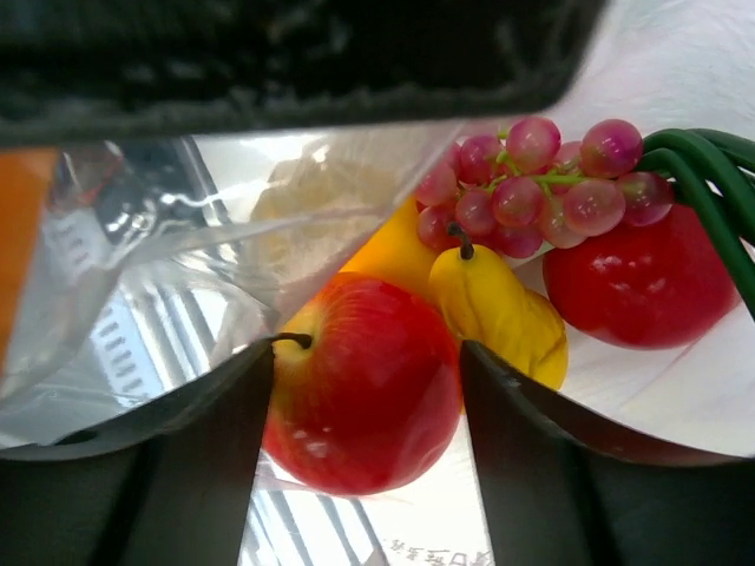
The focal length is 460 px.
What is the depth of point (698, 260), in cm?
16.4
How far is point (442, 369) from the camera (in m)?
0.149
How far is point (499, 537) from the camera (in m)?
0.105
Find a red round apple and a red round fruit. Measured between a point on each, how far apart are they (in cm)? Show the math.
Red round apple: at (366, 406), depth ~ 13.5 cm
Red round fruit: at (649, 288), depth ~ 16.8 cm
Gap in the image plane ~ 10.9 cm
Depth gap = 16.8 - 13.5 = 3.3 cm
Straight-line distance = sqrt(gap in the image plane**2 + depth gap**2) = sqrt(10.9**2 + 3.3**2) = 11.4 cm
